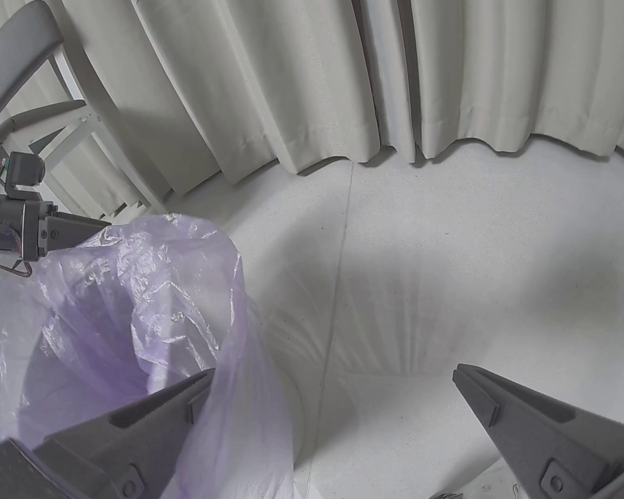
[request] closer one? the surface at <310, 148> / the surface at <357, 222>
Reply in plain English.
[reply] Of the surface at <310, 148> and the surface at <357, 222>, nearest the camera position is the surface at <357, 222>.
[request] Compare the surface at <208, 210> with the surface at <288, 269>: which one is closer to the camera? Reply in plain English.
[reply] Of the surface at <208, 210> and the surface at <288, 269>, the camera is closer to the surface at <288, 269>.
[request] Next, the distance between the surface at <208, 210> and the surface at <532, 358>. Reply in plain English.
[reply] The 3D distance between the surface at <208, 210> and the surface at <532, 358> comes to 75.3 cm.
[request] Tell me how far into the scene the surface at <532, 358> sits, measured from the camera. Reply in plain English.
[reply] The depth of the surface at <532, 358> is 20.1 cm.
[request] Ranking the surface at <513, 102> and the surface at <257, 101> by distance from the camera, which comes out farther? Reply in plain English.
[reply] Of the surface at <513, 102> and the surface at <257, 101>, the more distant from the viewpoint is the surface at <257, 101>.
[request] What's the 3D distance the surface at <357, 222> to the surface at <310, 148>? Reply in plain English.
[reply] The surface at <357, 222> and the surface at <310, 148> are 24.2 cm apart.
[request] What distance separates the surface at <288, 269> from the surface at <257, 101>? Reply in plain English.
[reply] The surface at <288, 269> and the surface at <257, 101> sit about 40.0 cm from each other.
